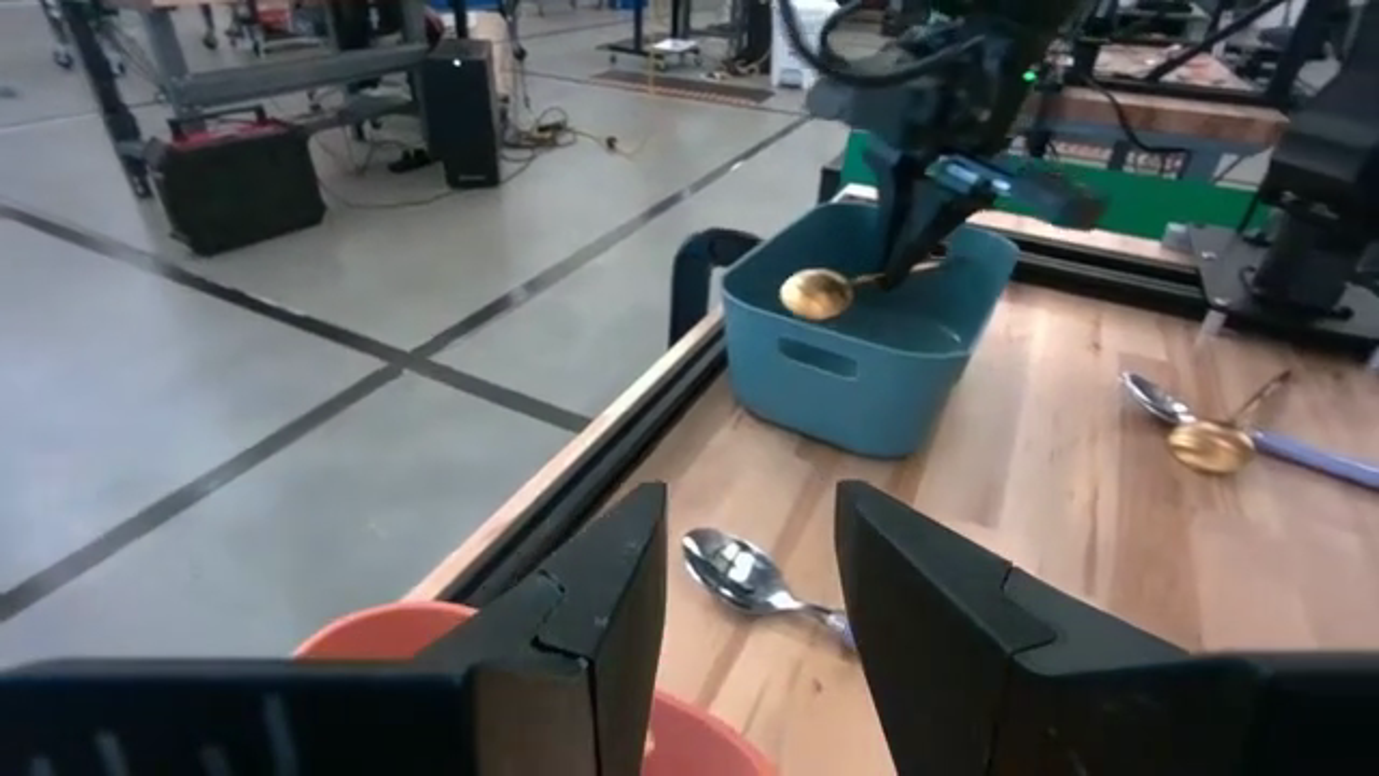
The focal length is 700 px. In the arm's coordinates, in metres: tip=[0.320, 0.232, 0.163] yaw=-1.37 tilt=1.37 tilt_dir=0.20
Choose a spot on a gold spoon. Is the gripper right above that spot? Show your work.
Gold spoon: pixel (1209, 442)
Going straight down, the gripper lands: below the image
Error right in the image ≈ 0.306 m
Error up in the image ≈ 0.261 m
Image right, in the arm's axes = (cos(yaw), sin(yaw)) = (cos(-1.37), sin(-1.37)) = (0.199, -0.980)
Image up, in the arm's axes = (-sin(yaw), cos(yaw)) = (0.980, 0.199)
Move = error right × image right + error up × image up = 0.306 × (0.199, -0.980) + 0.261 × (0.980, 0.199) = (0.317, -0.248) m
Target = tip + move = (0.320, 0.232) + (0.317, -0.248) = (0.637, -0.016) m
Length of the move = √(0.317² + (-0.248)²) = 0.402 m
Lined up (within 0.02 m)? 0.402 ≥ 0.02, so no
